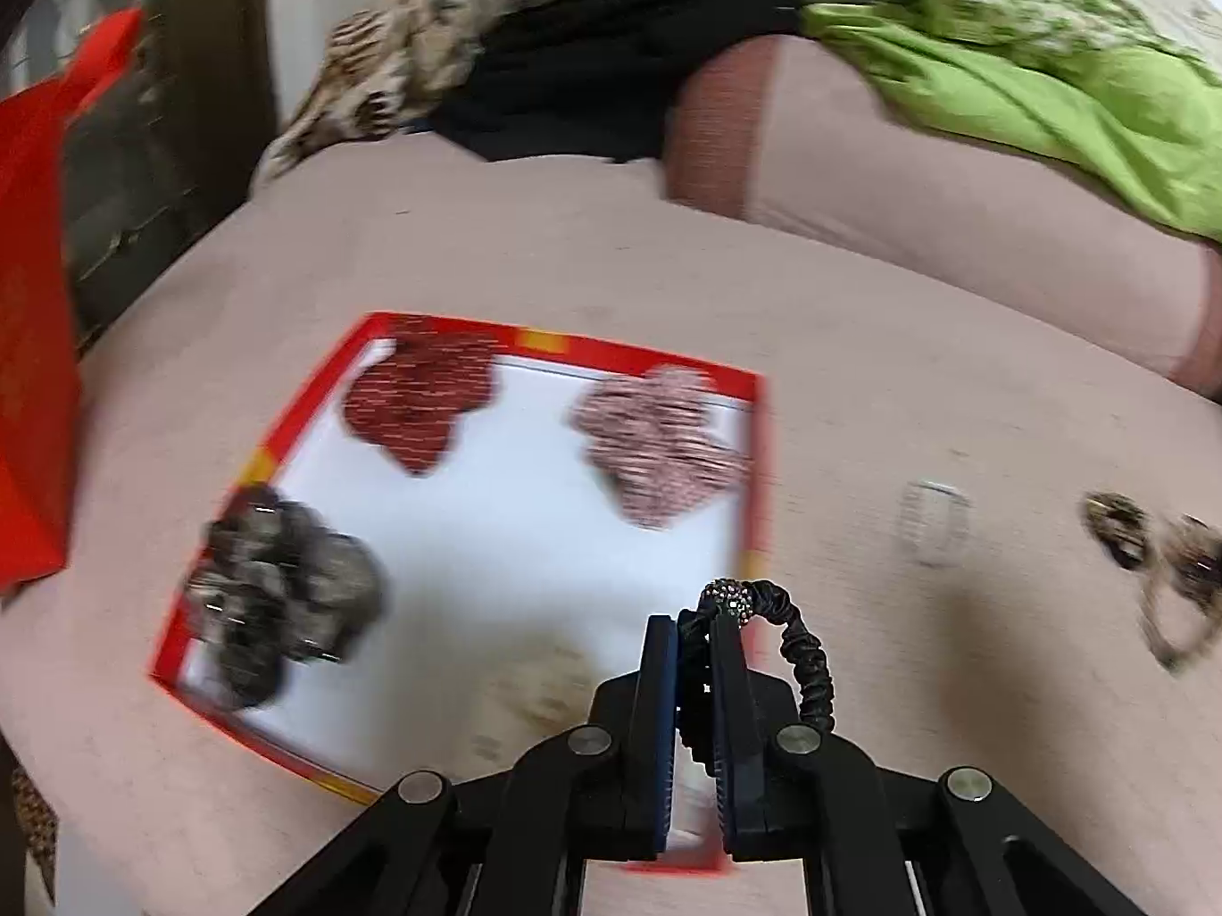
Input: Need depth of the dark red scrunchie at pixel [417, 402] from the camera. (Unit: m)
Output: about 0.252 m
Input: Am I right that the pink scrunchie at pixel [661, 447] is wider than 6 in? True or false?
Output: false
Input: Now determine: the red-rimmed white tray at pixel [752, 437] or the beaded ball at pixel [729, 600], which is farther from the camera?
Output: the red-rimmed white tray
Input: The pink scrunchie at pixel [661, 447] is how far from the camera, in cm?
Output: about 26.3 cm
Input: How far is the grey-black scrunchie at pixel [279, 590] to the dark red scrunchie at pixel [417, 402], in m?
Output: about 0.122 m
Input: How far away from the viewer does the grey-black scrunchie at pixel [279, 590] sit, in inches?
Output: about 6.6 in
